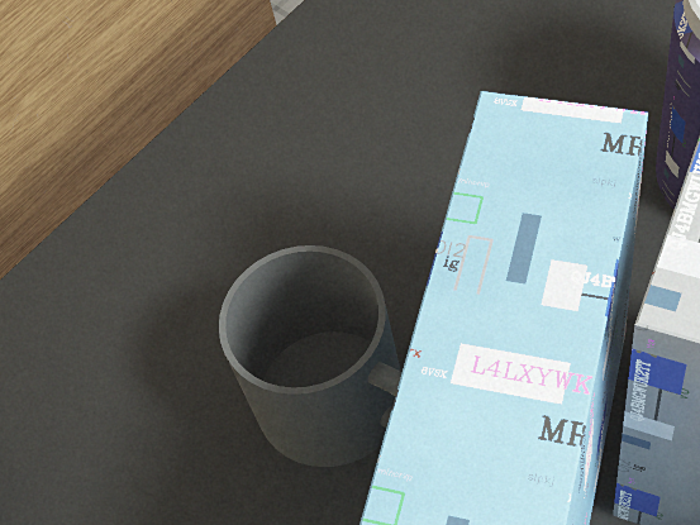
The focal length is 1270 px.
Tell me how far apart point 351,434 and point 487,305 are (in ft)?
0.520

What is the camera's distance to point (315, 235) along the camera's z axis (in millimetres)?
654

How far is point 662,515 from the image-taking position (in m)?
0.533

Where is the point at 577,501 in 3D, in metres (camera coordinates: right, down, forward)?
(0.077, 0.081, 0.428)

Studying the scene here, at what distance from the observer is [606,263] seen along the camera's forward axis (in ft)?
1.397

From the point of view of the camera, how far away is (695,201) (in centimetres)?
42.6

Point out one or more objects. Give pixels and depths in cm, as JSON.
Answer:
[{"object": "mug", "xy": [312, 342], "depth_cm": 61.8}]

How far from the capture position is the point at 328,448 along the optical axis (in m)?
0.569

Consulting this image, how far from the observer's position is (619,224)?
1.421 feet

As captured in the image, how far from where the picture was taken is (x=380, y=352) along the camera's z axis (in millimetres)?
533

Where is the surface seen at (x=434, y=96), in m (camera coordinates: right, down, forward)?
(0.046, -0.090, 0.691)

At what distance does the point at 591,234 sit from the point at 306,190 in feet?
0.858

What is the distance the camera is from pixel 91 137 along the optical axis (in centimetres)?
122.4

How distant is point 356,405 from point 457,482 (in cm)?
15.4
